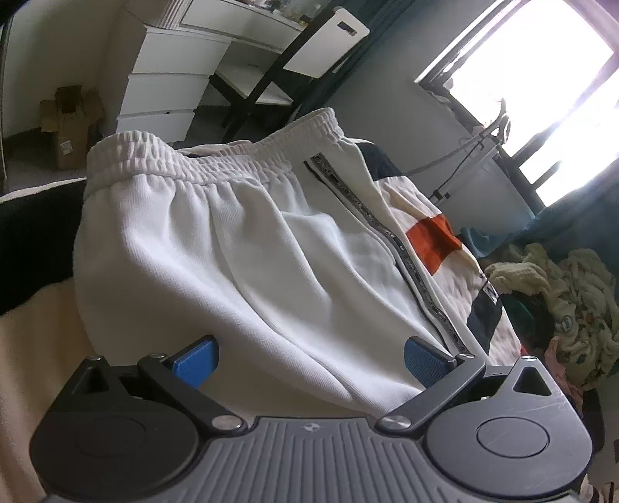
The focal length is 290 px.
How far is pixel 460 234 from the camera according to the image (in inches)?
54.68

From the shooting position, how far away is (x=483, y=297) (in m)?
0.582

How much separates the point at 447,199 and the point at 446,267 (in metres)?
1.170

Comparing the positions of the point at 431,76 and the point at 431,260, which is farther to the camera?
the point at 431,76

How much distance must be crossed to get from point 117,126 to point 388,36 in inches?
61.29

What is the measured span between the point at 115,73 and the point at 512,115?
2.008 meters

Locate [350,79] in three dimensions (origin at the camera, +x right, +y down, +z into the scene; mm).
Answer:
(225, -1192, 1519)

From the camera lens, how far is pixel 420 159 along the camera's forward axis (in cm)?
151.3

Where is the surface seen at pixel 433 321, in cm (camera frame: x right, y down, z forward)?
(14.0, 6.2, 31.5)

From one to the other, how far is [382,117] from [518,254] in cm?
110.9

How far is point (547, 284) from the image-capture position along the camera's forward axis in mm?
1077

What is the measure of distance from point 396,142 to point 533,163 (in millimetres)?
891

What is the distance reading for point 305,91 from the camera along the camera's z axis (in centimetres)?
126.7

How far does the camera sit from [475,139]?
1.167m

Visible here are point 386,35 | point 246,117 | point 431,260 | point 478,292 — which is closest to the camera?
point 431,260

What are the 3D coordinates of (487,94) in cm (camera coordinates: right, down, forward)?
(105.4, -106.1, 127.9)

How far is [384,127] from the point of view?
1549mm

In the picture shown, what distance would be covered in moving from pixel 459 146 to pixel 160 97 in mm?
1496

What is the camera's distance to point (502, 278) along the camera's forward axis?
113.2 centimetres

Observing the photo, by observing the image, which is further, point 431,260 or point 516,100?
point 516,100

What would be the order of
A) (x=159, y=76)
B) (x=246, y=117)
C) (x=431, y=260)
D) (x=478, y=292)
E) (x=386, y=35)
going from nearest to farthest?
(x=431, y=260) → (x=478, y=292) → (x=159, y=76) → (x=246, y=117) → (x=386, y=35)

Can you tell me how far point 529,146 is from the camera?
1264mm

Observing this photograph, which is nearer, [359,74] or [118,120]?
[118,120]
